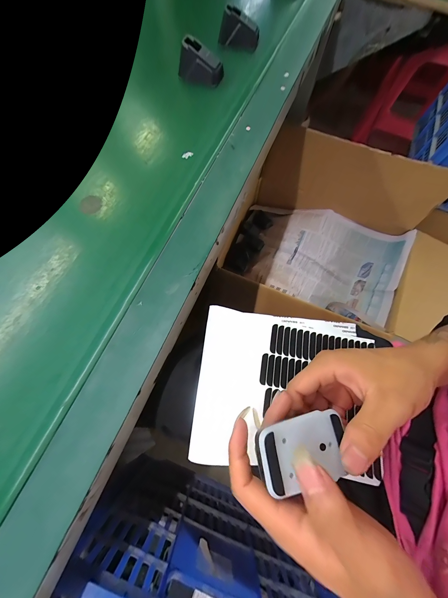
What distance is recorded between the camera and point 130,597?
0.25 metres

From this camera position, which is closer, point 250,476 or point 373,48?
point 250,476

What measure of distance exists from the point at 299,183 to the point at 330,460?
79.3 centimetres

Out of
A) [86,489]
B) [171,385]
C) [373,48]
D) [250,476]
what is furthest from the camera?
[373,48]

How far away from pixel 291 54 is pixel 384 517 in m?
0.70

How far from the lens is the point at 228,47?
0.41 m

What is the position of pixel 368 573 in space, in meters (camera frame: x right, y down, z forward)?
(0.073, 0.137, 0.113)

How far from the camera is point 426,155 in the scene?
2.245 ft

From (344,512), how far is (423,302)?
3.165 ft

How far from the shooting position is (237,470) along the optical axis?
6.33 inches

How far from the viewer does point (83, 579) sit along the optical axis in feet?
0.81

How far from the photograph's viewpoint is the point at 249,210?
0.79m

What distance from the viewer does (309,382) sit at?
203 millimetres

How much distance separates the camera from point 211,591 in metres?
0.31

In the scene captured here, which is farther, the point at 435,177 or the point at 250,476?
the point at 435,177

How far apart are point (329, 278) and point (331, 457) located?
0.65m

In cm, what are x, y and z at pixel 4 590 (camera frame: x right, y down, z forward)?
(-16.3, 21.6, 16.8)

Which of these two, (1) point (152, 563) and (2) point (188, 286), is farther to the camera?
(1) point (152, 563)

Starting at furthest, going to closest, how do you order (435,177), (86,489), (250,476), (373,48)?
(373,48), (435,177), (86,489), (250,476)

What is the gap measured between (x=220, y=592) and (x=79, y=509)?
281 millimetres

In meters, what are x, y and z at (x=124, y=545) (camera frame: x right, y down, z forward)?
(-0.139, 0.343, 0.316)

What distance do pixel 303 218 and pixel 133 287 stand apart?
2.169 ft

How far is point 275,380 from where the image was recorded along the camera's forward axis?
0.28 meters
